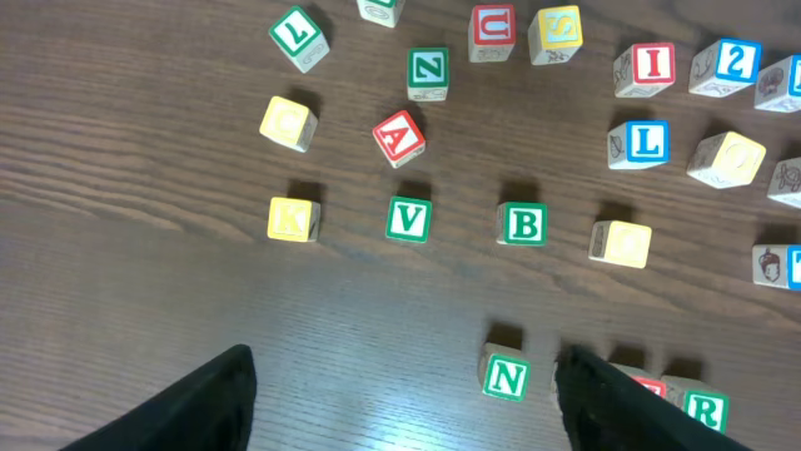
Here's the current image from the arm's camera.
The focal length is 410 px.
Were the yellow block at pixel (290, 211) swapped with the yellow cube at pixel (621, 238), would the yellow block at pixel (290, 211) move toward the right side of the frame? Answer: yes
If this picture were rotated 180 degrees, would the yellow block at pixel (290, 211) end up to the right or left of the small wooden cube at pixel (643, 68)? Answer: right
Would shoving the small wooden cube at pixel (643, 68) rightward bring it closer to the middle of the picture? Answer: no
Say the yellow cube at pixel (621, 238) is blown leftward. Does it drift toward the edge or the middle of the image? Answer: the middle
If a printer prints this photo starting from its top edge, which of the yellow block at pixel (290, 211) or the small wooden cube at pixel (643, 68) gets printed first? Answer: the small wooden cube
